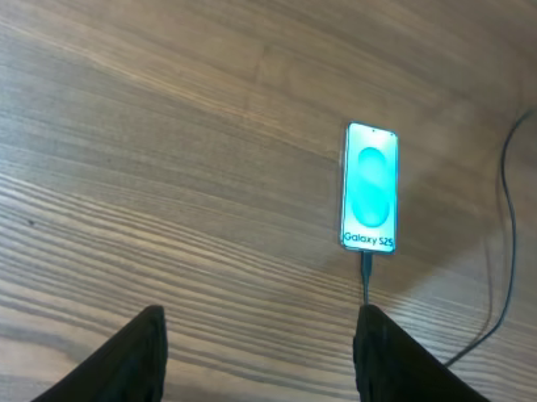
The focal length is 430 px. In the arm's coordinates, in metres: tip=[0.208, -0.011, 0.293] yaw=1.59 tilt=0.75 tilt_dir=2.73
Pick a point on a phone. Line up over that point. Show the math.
Phone: at (370, 163)
Spot straight below the gripper: (135, 282)
Offset right in the picture ~ 0.252 m
Offset up in the picture ~ 0.133 m
Picture right, in the arm's axes = (cos(yaw), sin(yaw)) = (cos(1.59), sin(1.59)) = (-0.019, 1.000)
Picture up, in the arm's axes = (-sin(yaw), cos(yaw)) = (-1.000, -0.019)
Move = offset right * picture right + offset up * picture up = 0.252 * (-0.019, 1.000) + 0.133 * (-1.000, -0.019) = (-0.138, 0.249) m
Goal = tip + move = (0.208, -0.011) + (-0.138, 0.249) = (0.070, 0.238) m
Distance to move = sqrt((-0.138)**2 + 0.249**2) = 0.285 m
Lined up before the move (within 0.02 m)? 0.285 >= 0.02, so no
